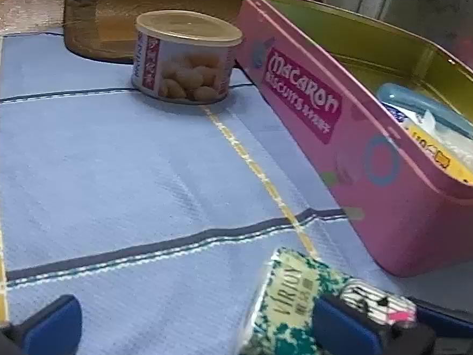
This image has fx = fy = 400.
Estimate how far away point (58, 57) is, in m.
0.347
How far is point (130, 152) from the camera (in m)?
0.246
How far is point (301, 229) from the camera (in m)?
0.225
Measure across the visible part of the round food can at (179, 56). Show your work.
Real size ≈ 8.0 cm
Edge pixels: (133, 53), (234, 61)
Apparent size = sqrt((234 - 133)^2 + (61 - 53)^2) = 101 px
